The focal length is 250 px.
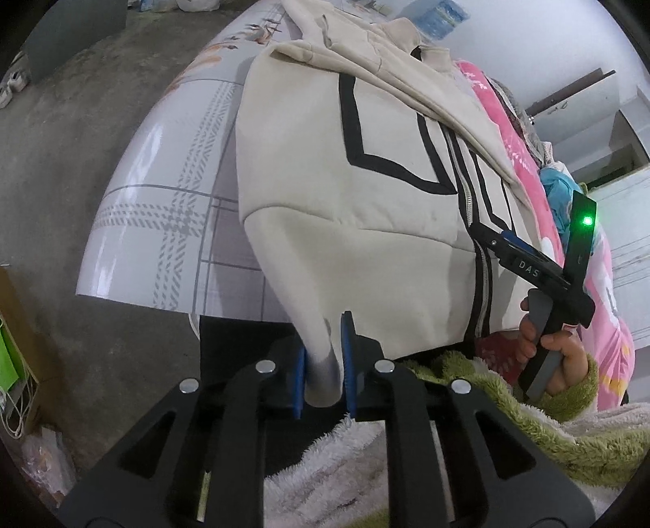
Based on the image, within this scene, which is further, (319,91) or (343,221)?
(319,91)

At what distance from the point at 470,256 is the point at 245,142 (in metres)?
0.206

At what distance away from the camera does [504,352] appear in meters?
0.382

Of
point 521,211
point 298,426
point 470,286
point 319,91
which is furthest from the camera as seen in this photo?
point 521,211

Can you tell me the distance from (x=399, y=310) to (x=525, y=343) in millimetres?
186

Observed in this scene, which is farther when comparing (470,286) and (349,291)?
(470,286)

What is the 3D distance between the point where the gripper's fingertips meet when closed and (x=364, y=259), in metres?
0.043

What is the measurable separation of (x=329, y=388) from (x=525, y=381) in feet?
0.825

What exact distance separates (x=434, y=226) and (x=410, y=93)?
183mm

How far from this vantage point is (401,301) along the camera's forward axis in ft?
0.520

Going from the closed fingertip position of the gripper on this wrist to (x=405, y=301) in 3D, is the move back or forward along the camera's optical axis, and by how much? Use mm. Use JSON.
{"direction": "forward", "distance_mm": 29}

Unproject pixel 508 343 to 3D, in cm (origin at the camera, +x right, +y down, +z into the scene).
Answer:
(36.2, 16.8, 38.0)

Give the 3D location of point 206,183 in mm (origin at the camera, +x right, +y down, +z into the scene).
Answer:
(-64, -40, 118)

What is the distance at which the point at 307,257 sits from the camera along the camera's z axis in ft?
0.415

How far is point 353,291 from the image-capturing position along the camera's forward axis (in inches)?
5.57

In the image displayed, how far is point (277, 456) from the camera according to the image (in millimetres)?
127

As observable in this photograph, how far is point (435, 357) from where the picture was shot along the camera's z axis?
0.691ft

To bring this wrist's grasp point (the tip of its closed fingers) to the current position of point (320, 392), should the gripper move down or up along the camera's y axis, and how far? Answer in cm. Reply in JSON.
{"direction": "down", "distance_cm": 2.3}

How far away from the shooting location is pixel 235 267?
118 mm

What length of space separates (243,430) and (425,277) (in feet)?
0.513

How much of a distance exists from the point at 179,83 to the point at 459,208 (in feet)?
0.905

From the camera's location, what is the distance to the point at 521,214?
36.1cm

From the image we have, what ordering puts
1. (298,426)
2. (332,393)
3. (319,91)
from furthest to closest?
(319,91) → (298,426) → (332,393)

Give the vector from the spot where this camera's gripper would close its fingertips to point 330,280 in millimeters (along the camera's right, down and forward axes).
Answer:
(2, -24, 3)

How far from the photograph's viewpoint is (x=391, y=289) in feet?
0.507

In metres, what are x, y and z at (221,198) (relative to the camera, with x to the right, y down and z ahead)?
(-0.055, -0.032, 0.121)

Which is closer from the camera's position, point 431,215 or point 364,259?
point 364,259
